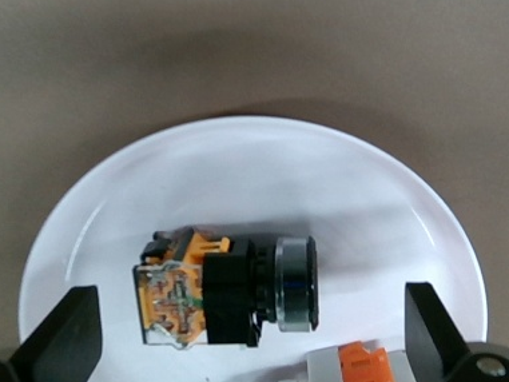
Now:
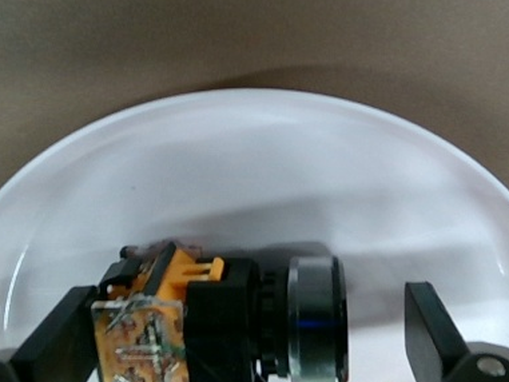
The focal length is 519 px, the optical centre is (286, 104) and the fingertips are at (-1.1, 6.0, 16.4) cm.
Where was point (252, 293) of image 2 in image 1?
[250, 261]
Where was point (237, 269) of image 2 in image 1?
[239, 245]
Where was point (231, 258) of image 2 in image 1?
[235, 238]
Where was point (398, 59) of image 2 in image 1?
[355, 93]
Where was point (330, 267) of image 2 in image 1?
[306, 245]
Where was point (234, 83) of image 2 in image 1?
[237, 111]
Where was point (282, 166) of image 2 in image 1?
[272, 170]
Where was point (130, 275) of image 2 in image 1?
[161, 250]
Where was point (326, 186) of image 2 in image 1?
[303, 185]
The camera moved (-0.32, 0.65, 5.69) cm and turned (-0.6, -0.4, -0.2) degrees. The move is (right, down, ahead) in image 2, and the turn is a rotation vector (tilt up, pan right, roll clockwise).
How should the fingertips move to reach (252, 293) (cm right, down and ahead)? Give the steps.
Same point in image 1: (250, 261)
Lens distortion: small
Corrected for the turn = (250, 261) rotated by (0.6, 0.4, 0.2) degrees = (253, 255)
Shift in y = 255 - 293 = -38 px
Pixels from centre = 255 - 104 = 151 px
Depth = (focal length * move down - pixels from centre * move ahead) / shift = (519 * 0.65 - 151 * 5.69) / (-38) = (337.35 - 859.19) / (-38) = -521.84 / (-38) = 13.7 cm
Right of the camera = (x - centre x) * depth / focal length = (252 - 286) * 13.7 / 519 = -0.9 cm
Down from the camera = (y - centre y) * depth / focal length = (293 - 104) * 13.7 / 519 = 5.0 cm
From the fingertips = (right, down, depth) - fingertips = (-0.9, 5.0, 13.7) - (-1.1, 6.0, 16.4) = (0.2, -1.0, -2.7) cm
Would the fingertips close on that exact spot? maybe
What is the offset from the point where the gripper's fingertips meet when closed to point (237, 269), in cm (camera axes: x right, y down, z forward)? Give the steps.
Same point in image 1: (239, 245)
Lens distortion: small
Corrected for the turn = (239, 245) rotated by (0.6, 0.4, 0.2) degrees = (242, 239)
Shift in y = 239 - 269 = -30 px
Pixels from centre = 239 - 104 = 135 px
Depth = (focal length * move down - pixels from centre * move ahead) / shift = (519 * 0.65 - 135 * 5.69) / (-30) = (337.35 - 768.15) / (-30) = -430.8 / (-30) = 14.4 cm
Right of the camera = (x - centre x) * depth / focal length = (237 - 286) * 14.4 / 519 = -1.4 cm
Down from the camera = (y - centre y) * depth / focal length = (269 - 104) * 14.4 / 519 = 4.6 cm
From the fingertips = (right, down, depth) - fingertips = (-1.4, 4.6, 14.4) - (-1.1, 6.0, 16.4) = (-0.3, -1.4, -2.0) cm
Would the fingertips close on that exact spot? maybe
